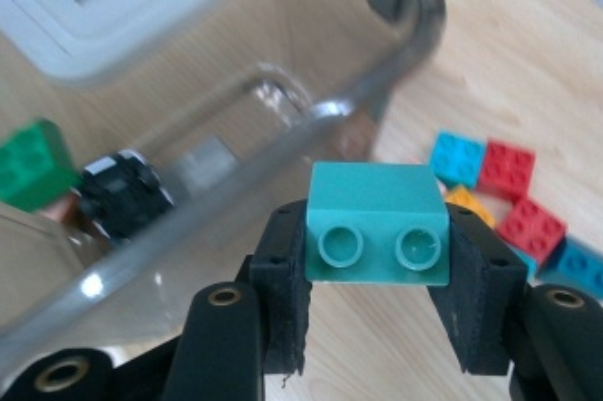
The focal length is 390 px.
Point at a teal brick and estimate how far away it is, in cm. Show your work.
Pixel: (374, 232)
Endpoints: (307, 223), (448, 223)
Apparent size = 448 − 307 = 141 px
Real size ≈ 3.3 cm
Distance from the camera = focal length × real size ÷ apparent size = 390 × 3.3 ÷ 141 = 9.1 cm
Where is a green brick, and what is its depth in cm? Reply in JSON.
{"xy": [29, 163], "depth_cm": 19.4}
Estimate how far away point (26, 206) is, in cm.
20.0
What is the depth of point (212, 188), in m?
0.128
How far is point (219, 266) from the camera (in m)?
0.250
